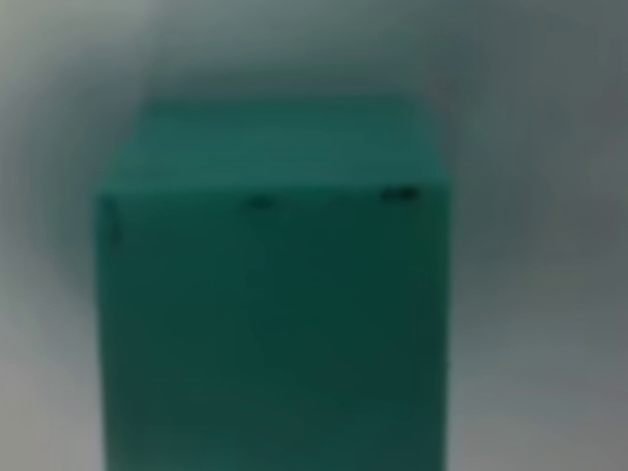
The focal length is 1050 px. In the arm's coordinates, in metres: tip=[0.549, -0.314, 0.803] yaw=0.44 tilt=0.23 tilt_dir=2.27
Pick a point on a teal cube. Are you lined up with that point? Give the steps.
Teal cube: at (275, 295)
Spot straight below the gripper: (282, 376)
Offset right in the picture ≈ -0.001 m
Offset up in the picture ≈ 0.012 m
Picture right, in the arm's axes = (cos(yaw), sin(yaw)) = (cos(0.44), sin(0.44)) = (0.905, 0.426)
Picture up, in the arm's axes = (-sin(yaw), cos(yaw)) = (-0.426, 0.905)
Move = offset right × picture right + offset up × picture up = -0.001 × (0.905, 0.426) + 0.012 × (-0.426, 0.905) = (-0.006, 0.010) m
Target = tip + move = (0.549, -0.314) + (-0.006, 0.010) = (0.543, -0.304) m
Distance to move = √((-0.006)² + 0.010²) = 0.012 m
Lined up (within 0.02 m)? 0.012 < 0.02, so yes
